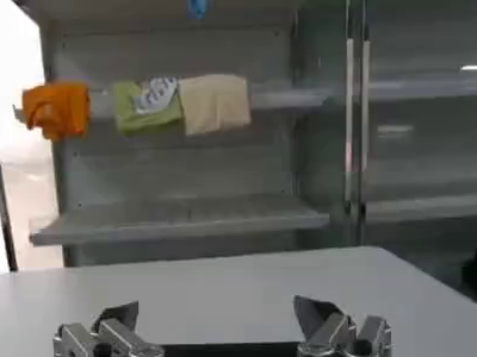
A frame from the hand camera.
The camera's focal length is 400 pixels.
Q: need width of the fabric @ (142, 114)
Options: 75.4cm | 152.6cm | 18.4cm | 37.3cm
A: 18.4cm
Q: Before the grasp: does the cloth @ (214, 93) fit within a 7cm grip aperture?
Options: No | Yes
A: No
